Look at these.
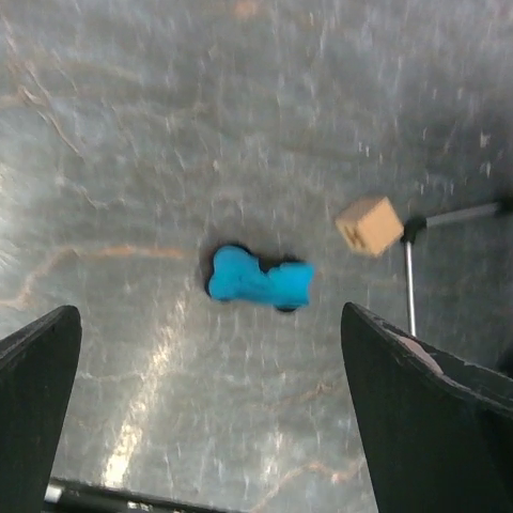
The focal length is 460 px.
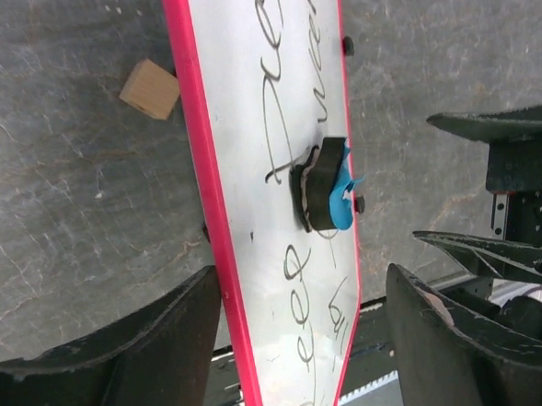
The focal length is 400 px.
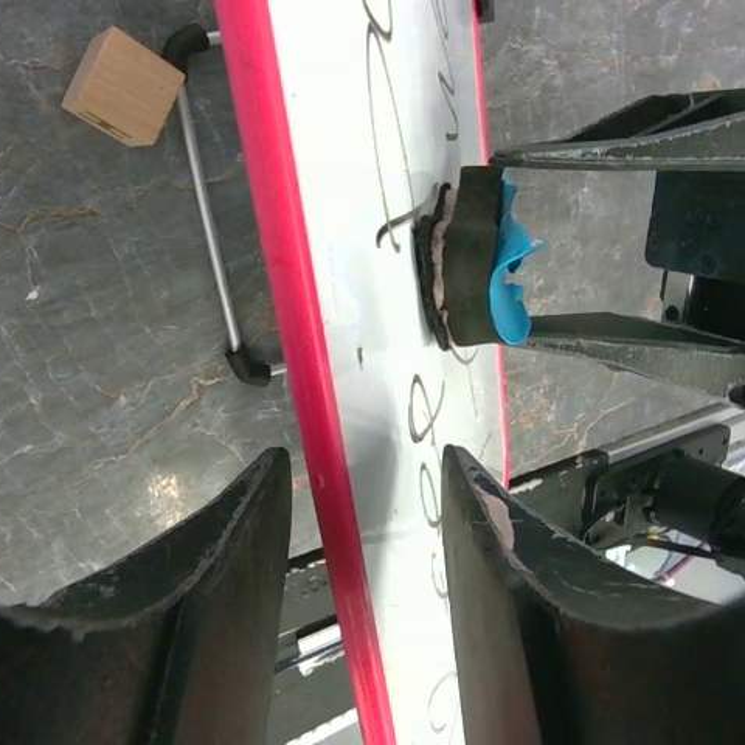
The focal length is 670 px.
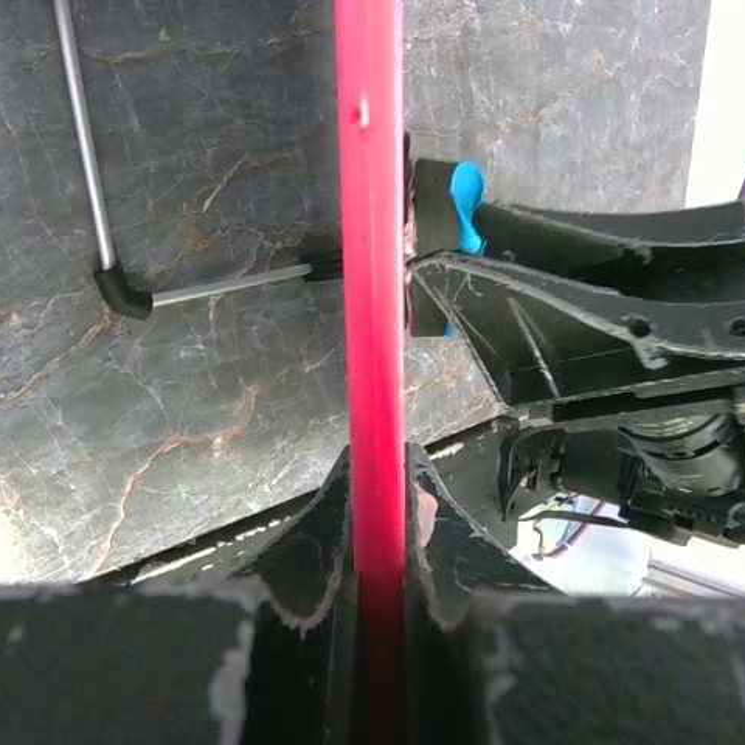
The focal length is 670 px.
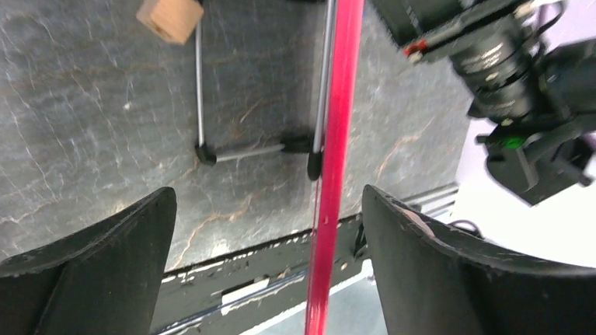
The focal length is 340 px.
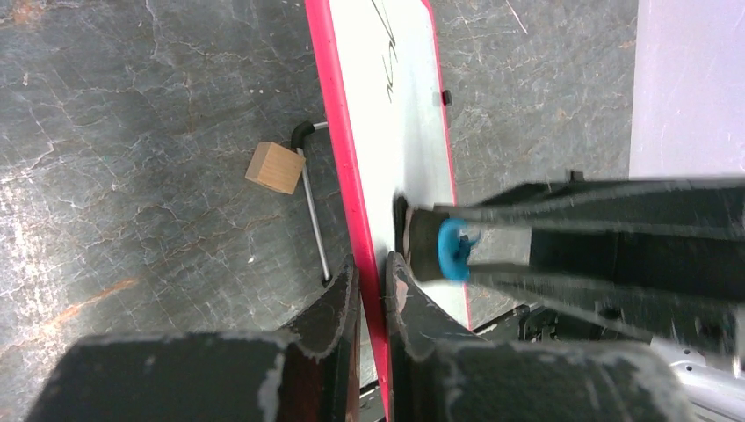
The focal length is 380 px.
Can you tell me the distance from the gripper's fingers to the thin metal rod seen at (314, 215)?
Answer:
18.8 cm
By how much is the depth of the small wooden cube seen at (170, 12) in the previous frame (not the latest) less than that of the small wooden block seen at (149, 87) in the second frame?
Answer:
4.6 cm
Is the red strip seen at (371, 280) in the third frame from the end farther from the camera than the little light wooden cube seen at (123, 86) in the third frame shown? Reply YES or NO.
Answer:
NO
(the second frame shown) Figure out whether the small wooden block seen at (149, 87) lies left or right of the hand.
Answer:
left
